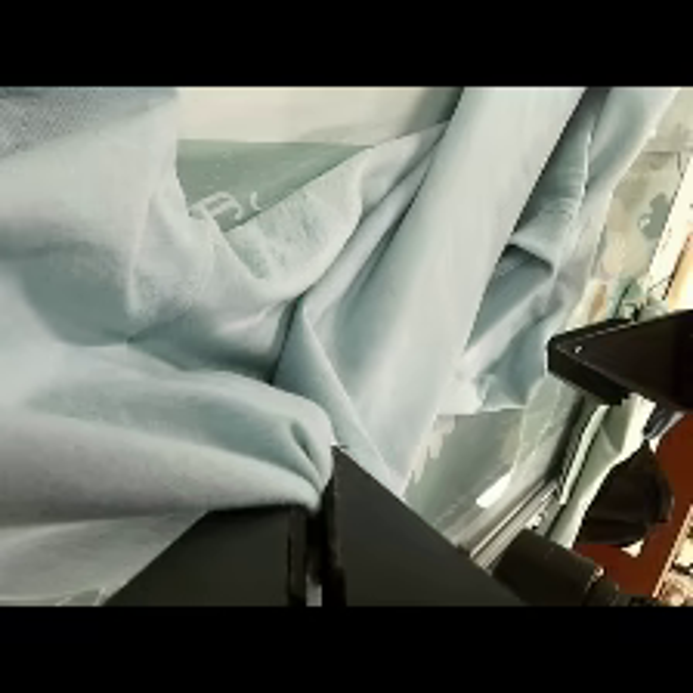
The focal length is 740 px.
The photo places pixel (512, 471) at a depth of 60.4 centimeters.
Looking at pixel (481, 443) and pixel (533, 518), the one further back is pixel (533, 518).
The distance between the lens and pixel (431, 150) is 27.8 centimeters.
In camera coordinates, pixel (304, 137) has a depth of 23.6 centimeters.
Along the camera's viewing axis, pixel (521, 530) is 65.5 centimeters out.
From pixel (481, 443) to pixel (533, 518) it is 21.8 centimeters.
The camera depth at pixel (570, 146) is 33.9 centimeters.
